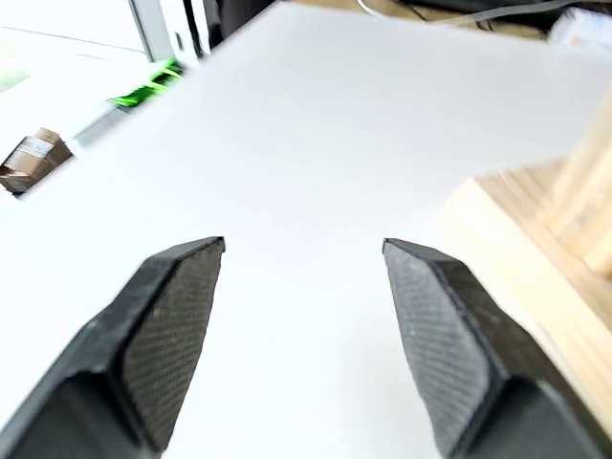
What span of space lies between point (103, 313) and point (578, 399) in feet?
0.29

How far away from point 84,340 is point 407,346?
0.249 ft

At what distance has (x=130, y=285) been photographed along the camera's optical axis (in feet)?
0.21

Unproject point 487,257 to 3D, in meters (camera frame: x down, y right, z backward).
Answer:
(0.012, 0.109, -0.173)

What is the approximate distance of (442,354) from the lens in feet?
0.20

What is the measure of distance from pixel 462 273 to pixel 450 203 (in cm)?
15.1

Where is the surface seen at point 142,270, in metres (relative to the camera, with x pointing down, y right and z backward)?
(0.008, -0.037, -0.067)

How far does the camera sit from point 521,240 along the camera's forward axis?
0.17 metres

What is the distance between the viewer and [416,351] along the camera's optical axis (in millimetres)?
75

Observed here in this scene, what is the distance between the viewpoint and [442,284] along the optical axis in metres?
0.06

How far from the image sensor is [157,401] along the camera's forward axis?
60mm

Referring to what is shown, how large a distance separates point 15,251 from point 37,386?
189 millimetres

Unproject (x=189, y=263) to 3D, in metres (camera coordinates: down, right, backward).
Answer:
(0.007, -0.029, -0.074)

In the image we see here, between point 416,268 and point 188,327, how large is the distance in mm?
59

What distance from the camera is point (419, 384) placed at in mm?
73

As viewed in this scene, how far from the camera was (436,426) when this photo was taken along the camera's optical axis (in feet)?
0.21

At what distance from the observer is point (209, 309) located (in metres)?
0.09
